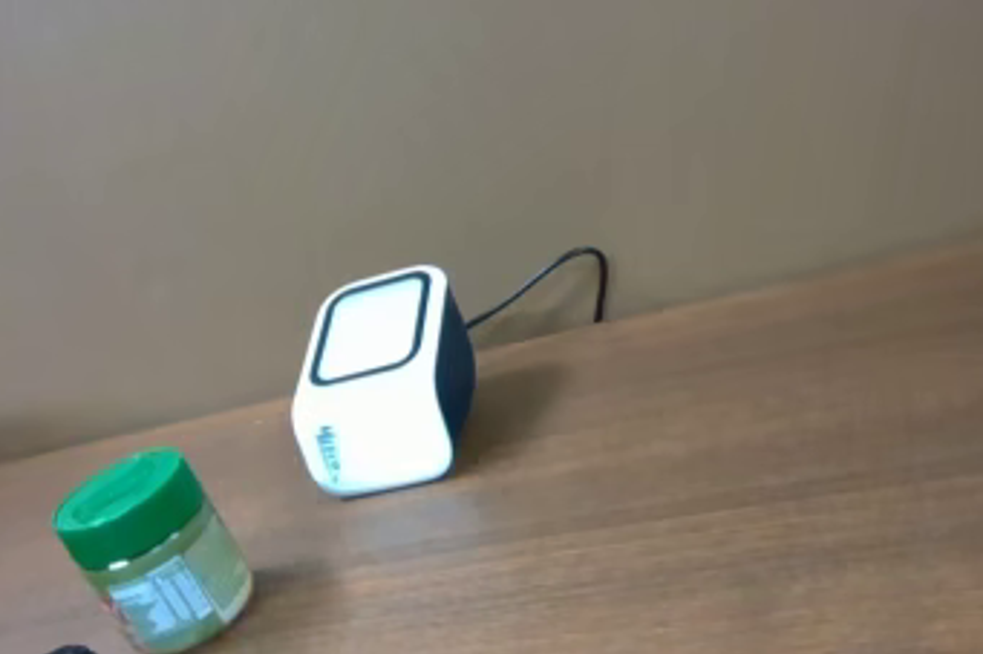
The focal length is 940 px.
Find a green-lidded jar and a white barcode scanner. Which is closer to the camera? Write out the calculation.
Green-lidded jar: pixel (145, 537), depth ≈ 42.8 cm
White barcode scanner: pixel (387, 367), depth ≈ 52.3 cm
Depths: 42.8 < 52.3
Closer to the camera: green-lidded jar
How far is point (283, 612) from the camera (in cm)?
45.9
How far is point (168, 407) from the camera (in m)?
0.75
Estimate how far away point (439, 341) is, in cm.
52.9
